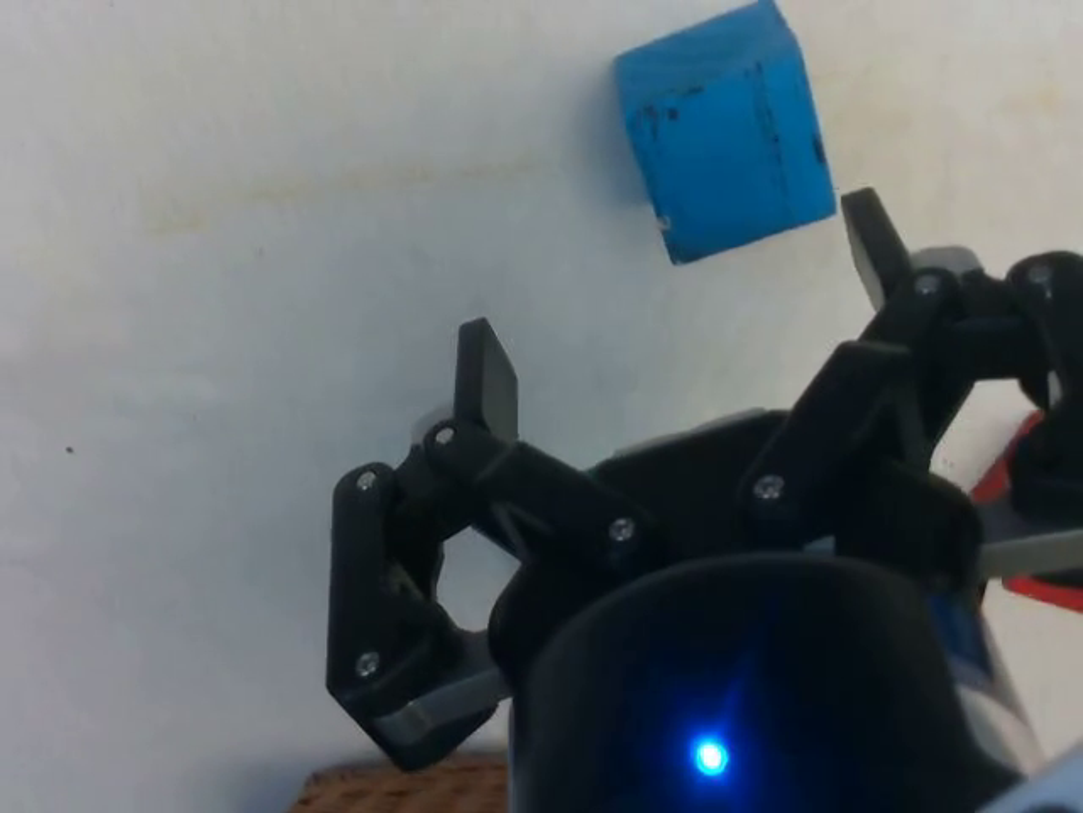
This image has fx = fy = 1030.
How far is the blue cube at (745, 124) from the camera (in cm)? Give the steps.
Real size ~ 4.8 cm
Edge pixels: (637, 161), (813, 102)
Size in pixels = sqrt((813 - 637)**2 + (161 - 102)**2) = 186 px
Depth = focal length * real size / size in pixels = 1030 * 4.8 / 186 = 26.6 cm
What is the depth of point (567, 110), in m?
0.33
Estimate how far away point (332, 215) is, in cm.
35.0
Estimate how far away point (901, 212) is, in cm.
34.5
